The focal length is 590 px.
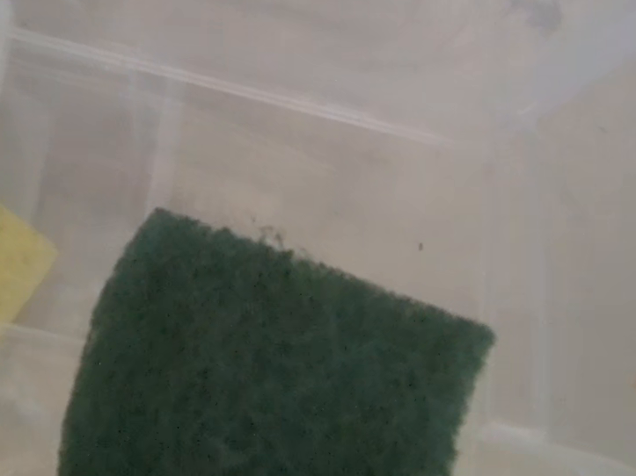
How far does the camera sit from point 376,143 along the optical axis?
0.228 meters

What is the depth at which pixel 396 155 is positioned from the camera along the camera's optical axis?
22.9 centimetres

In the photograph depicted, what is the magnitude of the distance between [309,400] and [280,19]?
16.1 cm

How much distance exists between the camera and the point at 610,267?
24.5cm

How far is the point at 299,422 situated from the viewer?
0.340ft

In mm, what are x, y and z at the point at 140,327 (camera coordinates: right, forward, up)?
(-31, 98, -14)

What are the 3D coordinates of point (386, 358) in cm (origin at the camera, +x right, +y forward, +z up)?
(1.1, 11.2, -2.0)

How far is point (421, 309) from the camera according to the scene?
118mm

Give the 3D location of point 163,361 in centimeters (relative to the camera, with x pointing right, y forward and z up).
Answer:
(-2.7, 9.8, -1.9)

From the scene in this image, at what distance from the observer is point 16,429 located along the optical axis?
17.2 centimetres

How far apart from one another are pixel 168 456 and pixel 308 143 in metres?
0.142

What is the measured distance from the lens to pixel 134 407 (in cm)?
9.4

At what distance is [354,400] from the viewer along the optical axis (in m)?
0.108

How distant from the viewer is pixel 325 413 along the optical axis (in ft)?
0.347

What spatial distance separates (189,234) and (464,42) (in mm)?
178
